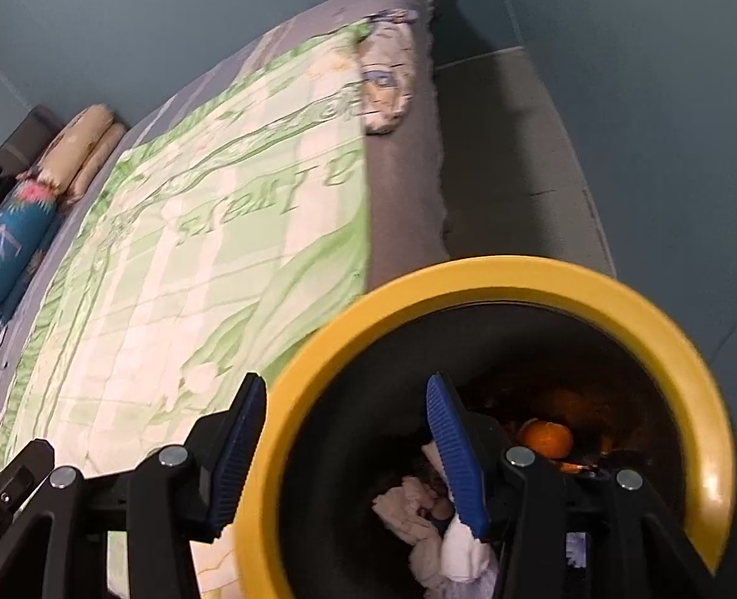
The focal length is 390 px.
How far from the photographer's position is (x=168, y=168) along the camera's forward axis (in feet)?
2.73

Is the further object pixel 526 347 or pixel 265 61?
pixel 265 61

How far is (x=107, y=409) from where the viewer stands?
0.45 metres

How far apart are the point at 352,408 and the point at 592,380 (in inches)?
6.37

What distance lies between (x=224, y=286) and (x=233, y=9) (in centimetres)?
154.3

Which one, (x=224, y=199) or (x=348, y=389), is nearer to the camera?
(x=348, y=389)

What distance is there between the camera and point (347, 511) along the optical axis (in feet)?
0.88

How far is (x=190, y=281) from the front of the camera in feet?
1.66

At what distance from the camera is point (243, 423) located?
0.316 ft

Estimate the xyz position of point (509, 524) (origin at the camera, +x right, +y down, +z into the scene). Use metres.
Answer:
(0.029, 0.047, 0.067)

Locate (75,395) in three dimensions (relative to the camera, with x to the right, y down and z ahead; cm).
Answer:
(-51.3, 17.8, 52.8)

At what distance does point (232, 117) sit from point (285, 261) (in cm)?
54.3

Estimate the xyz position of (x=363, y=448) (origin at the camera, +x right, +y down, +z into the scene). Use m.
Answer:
(-0.003, 0.113, 0.280)

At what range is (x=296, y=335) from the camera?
364 mm

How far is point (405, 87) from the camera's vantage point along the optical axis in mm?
604

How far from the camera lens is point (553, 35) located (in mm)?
673

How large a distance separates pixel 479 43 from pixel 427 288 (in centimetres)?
158.6

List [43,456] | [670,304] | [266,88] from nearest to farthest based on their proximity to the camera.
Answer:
1. [43,456]
2. [670,304]
3. [266,88]

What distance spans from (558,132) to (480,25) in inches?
27.47

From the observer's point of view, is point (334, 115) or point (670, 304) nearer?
point (670, 304)

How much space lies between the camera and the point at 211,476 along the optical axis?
0.244ft

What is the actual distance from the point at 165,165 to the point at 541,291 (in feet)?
3.16

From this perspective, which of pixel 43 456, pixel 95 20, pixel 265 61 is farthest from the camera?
pixel 95 20
